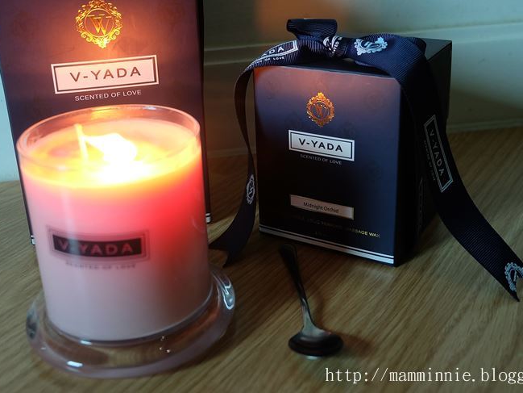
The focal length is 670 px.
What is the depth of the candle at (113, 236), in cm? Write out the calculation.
Endpoints: (117, 104), (116, 341)
Actual span: about 11.7 cm
Span in pixels = sqrt((117 - 116)^2 + (341 - 104)^2) = 237 px
Depth = focal length * actual span / span in pixels = 670 * 11.7 / 237 = 33.1 cm
